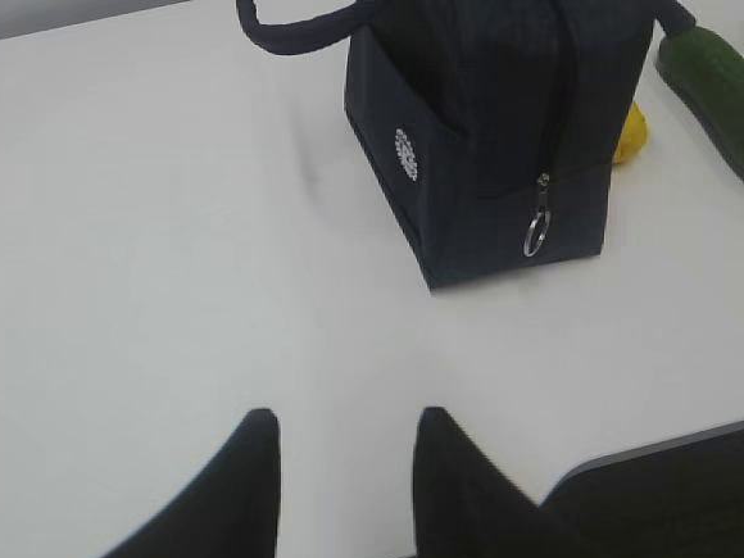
If horizontal pixel positions are counted from the image's right edge, is the round white logo's value smaller or larger than the gripper's?

smaller

Which direction, right or left, do you sweep the round white logo to get it farther from the gripper, as the camera sees it?

right

